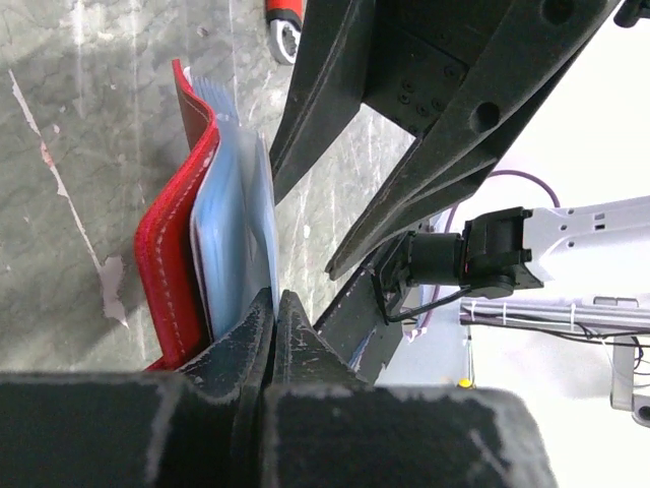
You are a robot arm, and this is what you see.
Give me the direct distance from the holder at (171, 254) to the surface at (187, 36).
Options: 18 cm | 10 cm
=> 18 cm
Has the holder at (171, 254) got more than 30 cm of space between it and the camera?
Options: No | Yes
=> No
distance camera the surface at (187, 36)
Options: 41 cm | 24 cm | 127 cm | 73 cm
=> 24 cm
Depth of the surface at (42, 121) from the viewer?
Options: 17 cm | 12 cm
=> 17 cm
